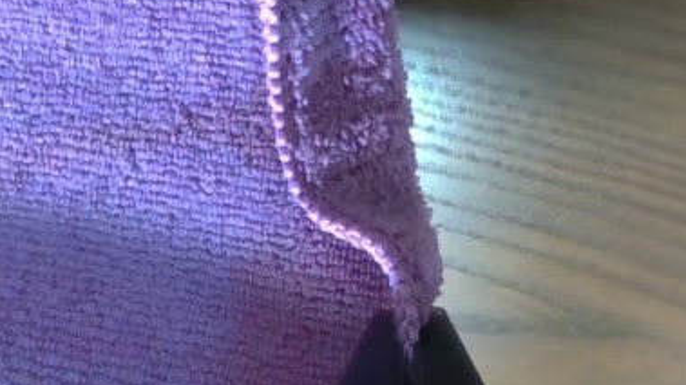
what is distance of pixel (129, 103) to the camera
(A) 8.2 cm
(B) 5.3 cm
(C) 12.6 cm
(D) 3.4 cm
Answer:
(C)
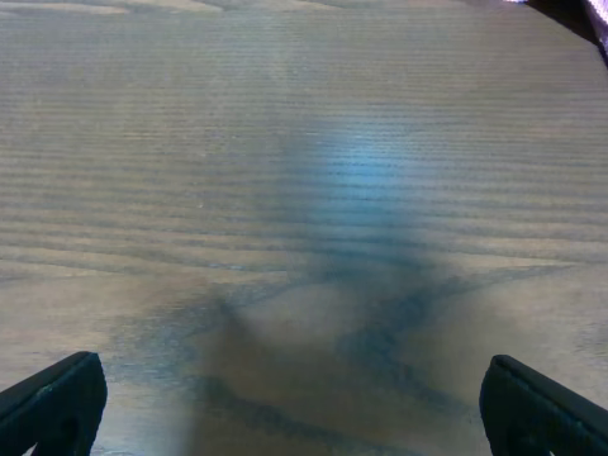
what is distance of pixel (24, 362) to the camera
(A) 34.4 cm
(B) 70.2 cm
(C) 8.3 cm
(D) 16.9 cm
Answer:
(D)
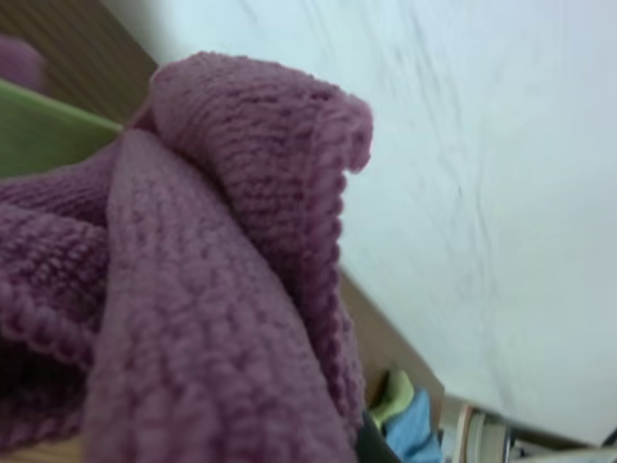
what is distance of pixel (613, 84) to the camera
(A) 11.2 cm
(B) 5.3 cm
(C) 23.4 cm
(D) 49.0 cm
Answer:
(C)
